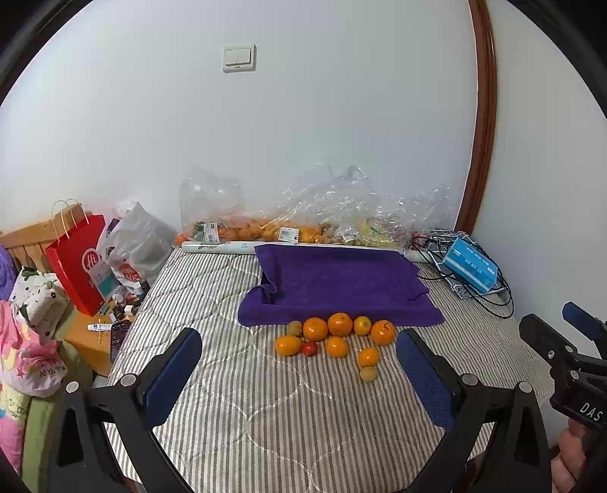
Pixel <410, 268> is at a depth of 50.4 centimetres.
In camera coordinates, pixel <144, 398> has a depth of 5.6 centimetres.
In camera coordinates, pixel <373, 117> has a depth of 53.6 centimetres.
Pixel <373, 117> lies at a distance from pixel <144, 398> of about 70.9 centimetres.
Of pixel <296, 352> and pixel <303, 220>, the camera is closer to pixel <296, 352>.
